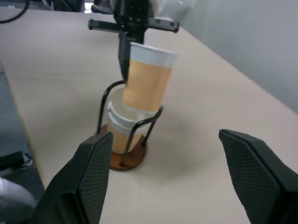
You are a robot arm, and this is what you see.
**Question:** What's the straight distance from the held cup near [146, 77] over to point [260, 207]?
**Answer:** The actual distance between the held cup near [146, 77] and point [260, 207] is close to 183 millimetres.

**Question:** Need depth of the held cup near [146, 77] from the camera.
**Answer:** From where the picture was taken, the held cup near [146, 77] is about 228 millimetres away.

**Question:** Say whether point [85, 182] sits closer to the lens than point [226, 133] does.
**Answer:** yes

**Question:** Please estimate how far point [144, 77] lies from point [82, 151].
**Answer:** The actual distance between point [144, 77] and point [82, 151] is close to 166 millimetres.

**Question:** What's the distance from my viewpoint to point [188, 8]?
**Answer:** Point [188, 8] is at a depth of 1041 millimetres.

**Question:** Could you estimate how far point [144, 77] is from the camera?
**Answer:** In this image, the depth of point [144, 77] is roughly 229 millimetres.

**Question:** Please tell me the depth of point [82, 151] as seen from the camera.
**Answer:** From where the picture was taken, point [82, 151] is about 75 millimetres away.

